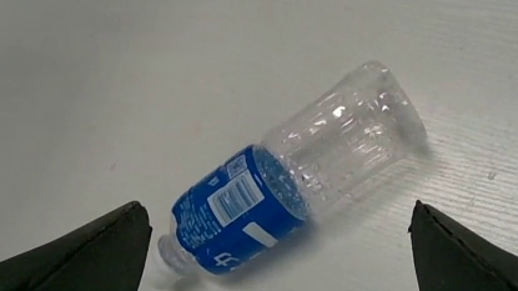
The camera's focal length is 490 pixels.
The straight-line distance between the gripper tips and the labelled bottle is 15 cm.
